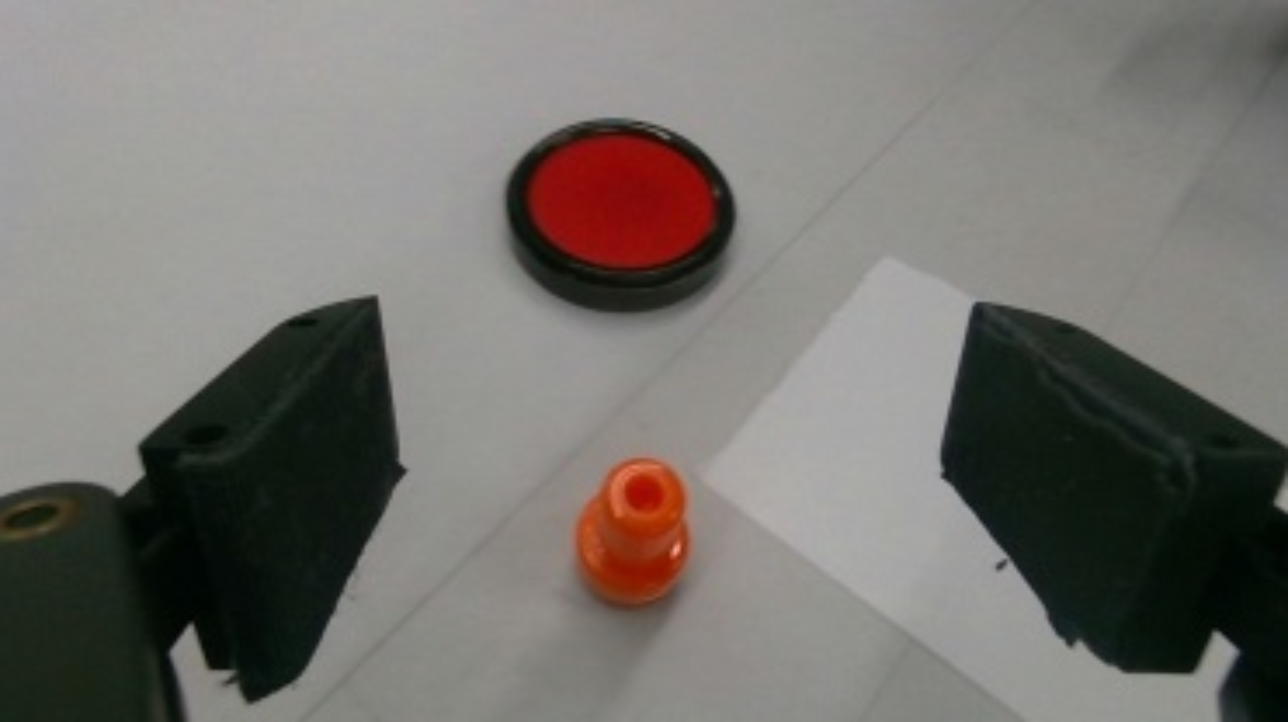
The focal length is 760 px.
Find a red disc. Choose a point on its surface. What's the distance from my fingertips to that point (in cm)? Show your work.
Where the fingertips would meet: pixel (654, 384), depth ≈ 10.8 cm
Red disc: pixel (623, 210), depth ≈ 22.2 cm
Ahead = object depth - fingertip depth = 22.2 - 10.8 = 11.4 cm
Right of the fingertips ≈ -0.4 cm
Down from the fingertips ≈ -5.6 cm
Total distance = sqrt(ahead^2 + right^2 + down^2) = sqrt(11.4^2 + (-0.4)^2 + (-5.6)^2) = 12.7 cm
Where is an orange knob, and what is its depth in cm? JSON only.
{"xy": [630, 529], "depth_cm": 14.9}
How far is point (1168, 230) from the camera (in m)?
0.254
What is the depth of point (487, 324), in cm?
21.2
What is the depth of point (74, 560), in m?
0.062
